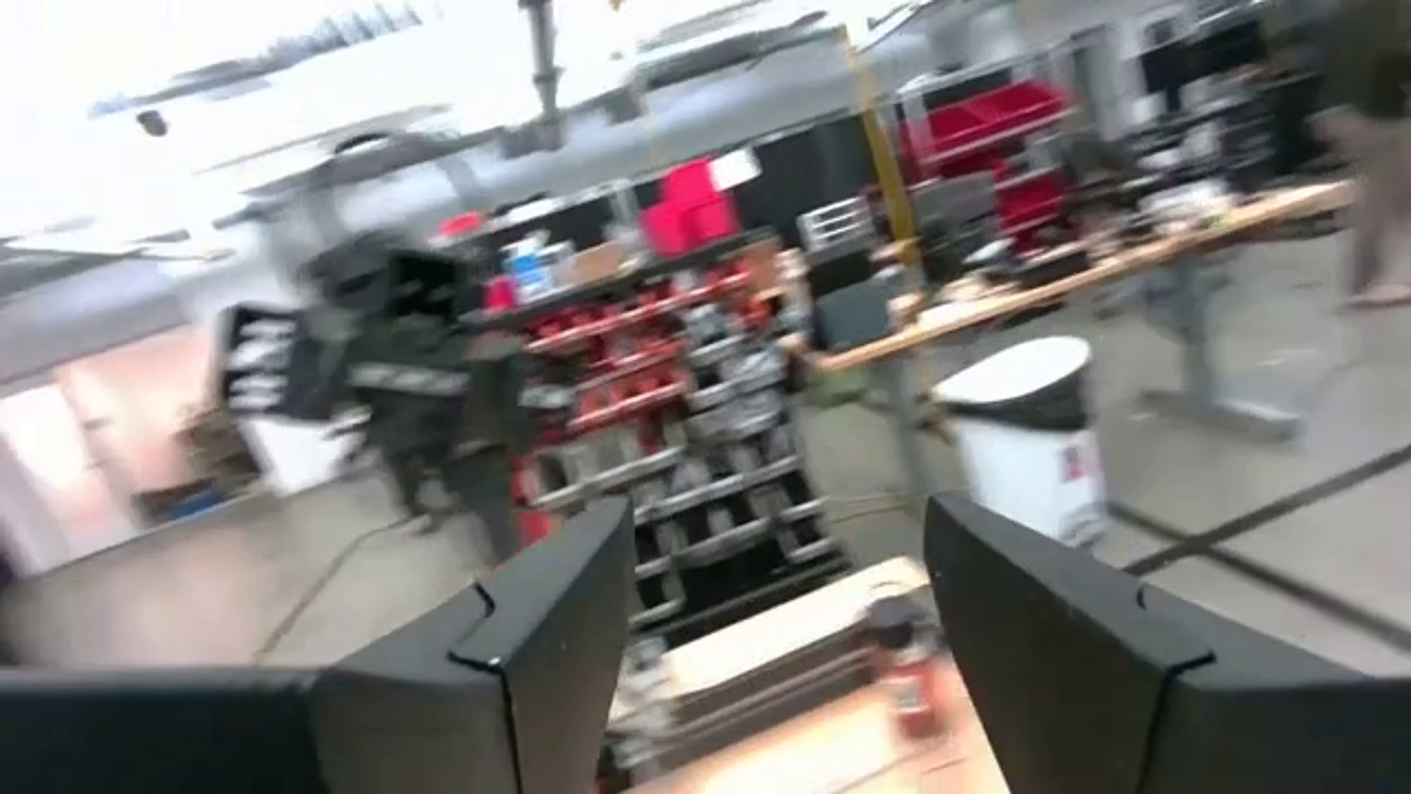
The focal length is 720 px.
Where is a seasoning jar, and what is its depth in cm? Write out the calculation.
Pixel: (898, 627)
Opposite edges: (897, 597), (914, 737)
Span in the image = √((914 - 897)² + (737 - 597)²) = 141 px
True span ≈ 11.5 cm
Depth = focal length × true span / span in the image = 720 × 11.5 / 141 = 58.7 cm
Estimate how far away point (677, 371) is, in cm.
226.2
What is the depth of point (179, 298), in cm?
483.7
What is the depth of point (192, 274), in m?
4.820
